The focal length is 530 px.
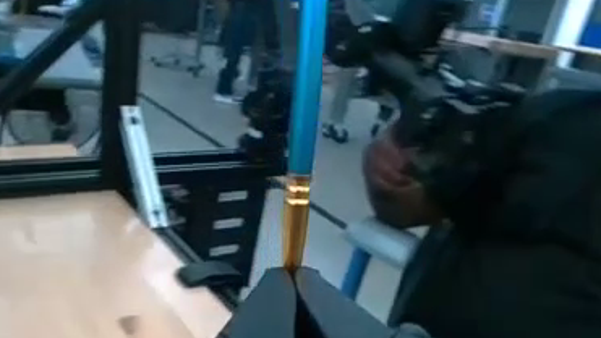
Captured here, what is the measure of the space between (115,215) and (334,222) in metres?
2.207

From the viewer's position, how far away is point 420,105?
2.088 ft

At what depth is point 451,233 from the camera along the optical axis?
2.667 ft

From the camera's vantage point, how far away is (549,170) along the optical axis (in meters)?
0.704

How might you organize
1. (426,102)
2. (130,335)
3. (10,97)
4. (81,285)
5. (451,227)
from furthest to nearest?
(451,227) > (426,102) > (10,97) > (81,285) > (130,335)

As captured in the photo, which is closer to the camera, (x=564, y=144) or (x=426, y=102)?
(x=426, y=102)

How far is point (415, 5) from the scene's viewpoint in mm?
633

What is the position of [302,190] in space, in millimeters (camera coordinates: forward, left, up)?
(106, 0, -4)

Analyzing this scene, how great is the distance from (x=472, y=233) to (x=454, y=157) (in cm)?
16.1

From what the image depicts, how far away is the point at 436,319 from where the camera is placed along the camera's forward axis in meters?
0.774

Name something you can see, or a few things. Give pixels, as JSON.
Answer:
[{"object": "held paintbrush", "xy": [305, 44]}]

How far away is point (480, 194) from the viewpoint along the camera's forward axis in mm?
745

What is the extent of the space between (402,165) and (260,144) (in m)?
0.211

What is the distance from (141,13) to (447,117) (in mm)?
371

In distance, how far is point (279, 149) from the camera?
31.03 inches

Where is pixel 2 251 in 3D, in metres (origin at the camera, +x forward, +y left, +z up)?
(0.452, 0.276, -0.076)

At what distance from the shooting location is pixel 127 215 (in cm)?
57.4

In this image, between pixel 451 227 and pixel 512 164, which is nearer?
pixel 512 164
